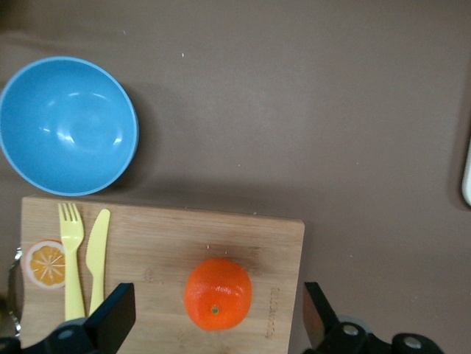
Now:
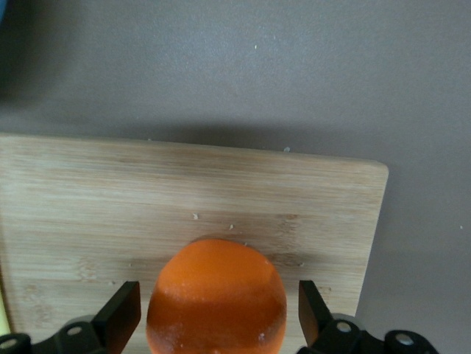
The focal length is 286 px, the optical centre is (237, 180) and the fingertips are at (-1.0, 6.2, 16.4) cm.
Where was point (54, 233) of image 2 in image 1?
[135, 254]
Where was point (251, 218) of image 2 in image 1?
[235, 248]
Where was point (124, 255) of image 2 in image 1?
[169, 267]
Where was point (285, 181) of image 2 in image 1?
[252, 230]
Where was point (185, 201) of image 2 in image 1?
[203, 239]
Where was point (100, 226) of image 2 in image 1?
[159, 251]
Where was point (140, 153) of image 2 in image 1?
[182, 214]
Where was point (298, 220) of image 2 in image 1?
[260, 250]
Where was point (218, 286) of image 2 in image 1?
[216, 283]
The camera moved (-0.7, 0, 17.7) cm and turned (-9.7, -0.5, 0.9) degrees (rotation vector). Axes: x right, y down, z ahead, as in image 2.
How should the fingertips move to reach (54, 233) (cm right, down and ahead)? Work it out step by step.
In image 1: (135, 254)
Lens distortion: small
Without the rotation = (135, 254) rotated by (9.7, 0.5, -0.9) degrees = (141, 205)
Parallax in x = 141 − 54 = 87 px
Pixels from centre = 141 − 237 = -96 px
Depth = (focal length × move right − pixels from centre × move ahead) / parallax = (286 × (-0.7) − (-96) × 17.7) / 87 = (-200.2 − (-1699.2)) / 87 = 1499 / 87 = 17.2 cm
Right of the camera = (x − centre x) × depth / focal length = (54 − 237) × 17.2 / 286 = -11.0 cm
Down from the camera = (y − centre y) × depth / focal length = (233 − 180) × 17.2 / 286 = 3.2 cm
From the fingertips = (right, down, depth) − fingertips = (-11.0, 3.2, 17.2) − (-1.0, 6.2, 16.4) = (-10.0, -3.0, 0.8) cm
Is that point where the fingertips would close? no
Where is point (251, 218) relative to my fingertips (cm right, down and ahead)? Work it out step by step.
In image 1: (235, 248)
Lens distortion: small, but the point shifts too little to triangulate reliably
Estimated depth ≈ 17.3 cm
Right of the camera = (x − centre x) × depth / focal length = (251 − 237) × 17.3 / 286 = 0.8 cm
Down from the camera = (y − centre y) × depth / focal length = (218 − 180) × 17.3 / 286 = 2.3 cm
From the fingertips = (right, down, depth) − fingertips = (0.8, 2.3, 17.3) − (-1.0, 6.2, 16.4) = (1.8, -3.9, 0.9) cm
Is that point where the fingertips would close? no
